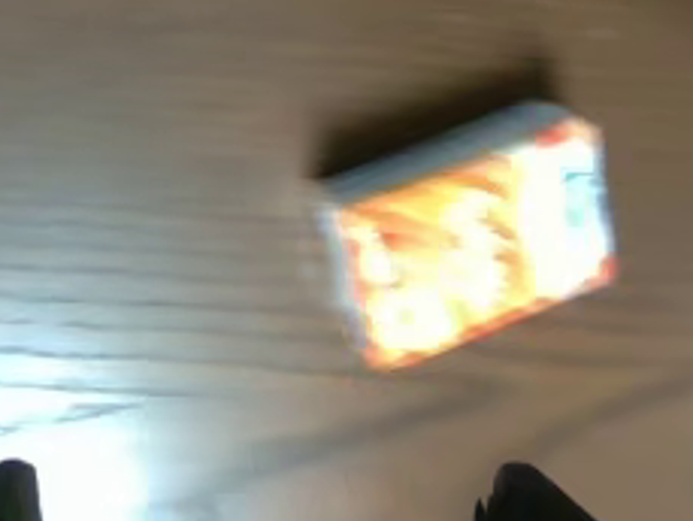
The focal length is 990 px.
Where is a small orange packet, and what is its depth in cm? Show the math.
Location: (470, 237)
Edge pixels: (336, 285), (601, 181)
Span in the image = √((601 − 336)² + (285 − 181)²) = 285 px
Real span ≈ 8.0 cm
Distance from the camera = focal length × real span ÷ span in the image = 990 × 8.0 ÷ 285 = 27.8 cm
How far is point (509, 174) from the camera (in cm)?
26.1
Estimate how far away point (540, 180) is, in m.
0.264
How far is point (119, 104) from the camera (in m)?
0.259
